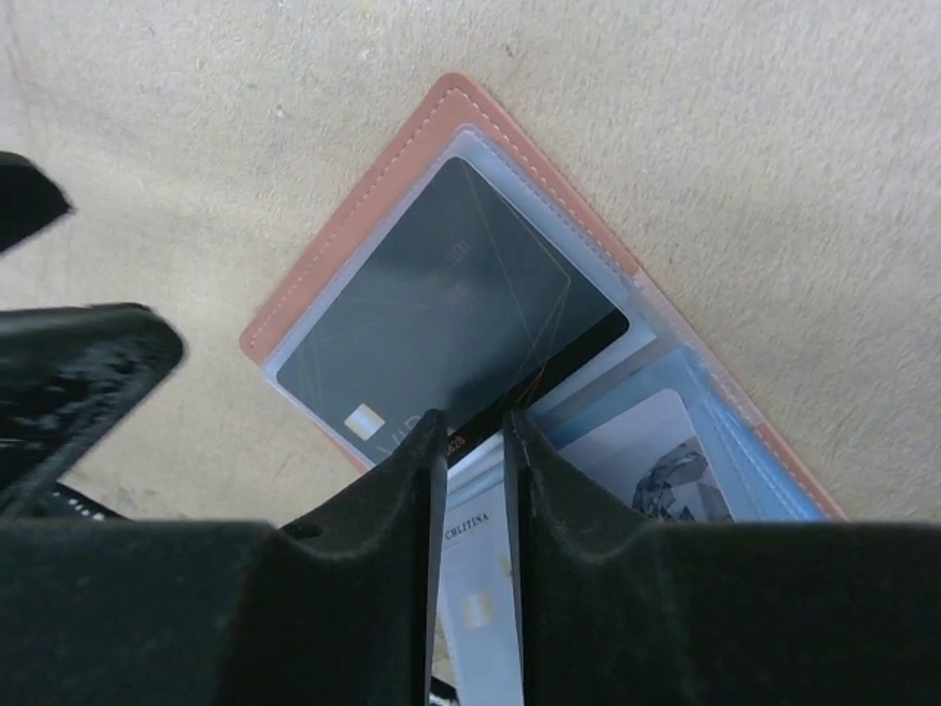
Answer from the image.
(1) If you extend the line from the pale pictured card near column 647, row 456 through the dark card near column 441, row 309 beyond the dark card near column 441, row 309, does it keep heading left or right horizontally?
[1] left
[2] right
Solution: 1
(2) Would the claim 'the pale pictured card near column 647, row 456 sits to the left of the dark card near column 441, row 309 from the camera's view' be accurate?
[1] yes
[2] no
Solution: 2
